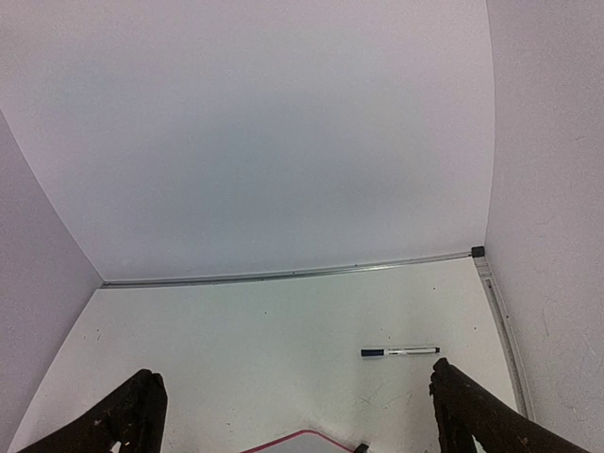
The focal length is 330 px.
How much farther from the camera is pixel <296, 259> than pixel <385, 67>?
293 mm
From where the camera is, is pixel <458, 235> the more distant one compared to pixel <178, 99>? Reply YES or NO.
YES
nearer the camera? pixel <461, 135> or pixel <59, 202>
pixel <461, 135>
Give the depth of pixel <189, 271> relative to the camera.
866 mm
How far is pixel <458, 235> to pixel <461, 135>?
236 mm
